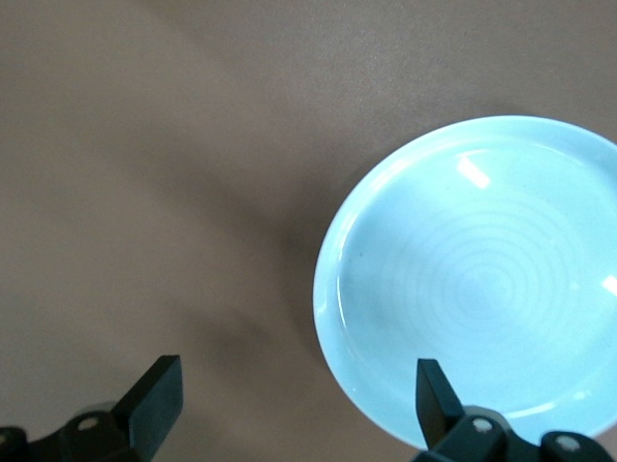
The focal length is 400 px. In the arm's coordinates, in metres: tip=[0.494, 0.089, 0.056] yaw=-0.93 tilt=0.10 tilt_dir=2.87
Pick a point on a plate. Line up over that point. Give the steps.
Plate: pixel (490, 252)
Where the gripper would land: (315, 318)
Error right in the picture ~ 0.092 m
Error up in the picture ~ 0.034 m
Picture right, in the arm's axes = (cos(yaw), sin(yaw)) = (cos(-0.93), sin(-0.93)) = (0.598, -0.802)
Picture up, in the arm's axes = (-sin(yaw), cos(yaw)) = (0.802, 0.598)
Move = error right * picture right + error up * picture up = 0.092 * (0.598, -0.802) + 0.034 * (0.802, 0.598) = (0.082, -0.053) m
Target = tip + move = (0.494, 0.089) + (0.082, -0.053) = (0.576, 0.036) m
Distance to move = sqrt(0.082**2 + (-0.053)**2) = 0.098 m
Lined up before moving (within 0.02 m)? 0.098 >= 0.02, so no
